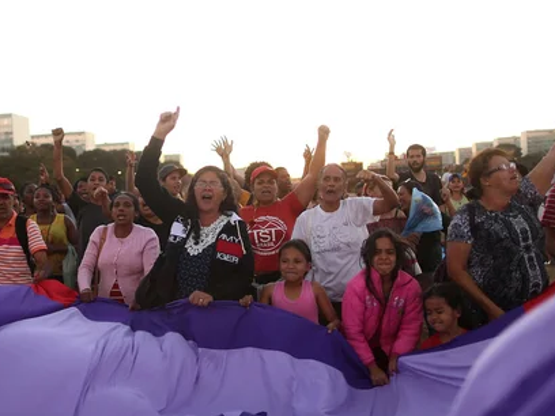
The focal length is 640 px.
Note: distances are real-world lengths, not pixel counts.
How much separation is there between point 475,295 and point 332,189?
1399 millimetres

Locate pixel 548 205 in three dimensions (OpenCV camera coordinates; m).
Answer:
(1.70, -0.01, 4.25)

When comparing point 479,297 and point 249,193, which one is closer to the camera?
point 479,297

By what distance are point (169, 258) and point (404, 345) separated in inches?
62.4

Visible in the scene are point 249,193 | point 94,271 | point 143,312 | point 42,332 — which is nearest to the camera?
point 42,332

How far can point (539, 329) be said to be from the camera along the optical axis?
1.25m

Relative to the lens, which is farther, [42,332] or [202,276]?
[202,276]

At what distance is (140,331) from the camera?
12.5ft

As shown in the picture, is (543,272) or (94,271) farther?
(94,271)

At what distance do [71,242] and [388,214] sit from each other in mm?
3079

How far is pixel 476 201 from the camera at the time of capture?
3.86 meters

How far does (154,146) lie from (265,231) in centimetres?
113

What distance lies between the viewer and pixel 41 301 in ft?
12.9

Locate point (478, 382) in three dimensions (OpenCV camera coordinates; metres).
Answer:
(0.38, 0.34, 1.27)

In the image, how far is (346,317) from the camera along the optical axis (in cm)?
396

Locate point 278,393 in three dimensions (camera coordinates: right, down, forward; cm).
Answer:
(0, 100, 343)

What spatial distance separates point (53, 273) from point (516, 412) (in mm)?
5284

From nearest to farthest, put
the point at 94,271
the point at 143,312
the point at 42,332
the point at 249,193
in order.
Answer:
the point at 42,332 < the point at 143,312 < the point at 94,271 < the point at 249,193

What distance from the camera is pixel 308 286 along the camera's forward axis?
4.29 metres

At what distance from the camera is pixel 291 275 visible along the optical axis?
4227mm

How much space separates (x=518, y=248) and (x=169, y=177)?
343cm

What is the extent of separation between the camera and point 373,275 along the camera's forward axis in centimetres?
407

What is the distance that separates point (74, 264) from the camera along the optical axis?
6.03 meters
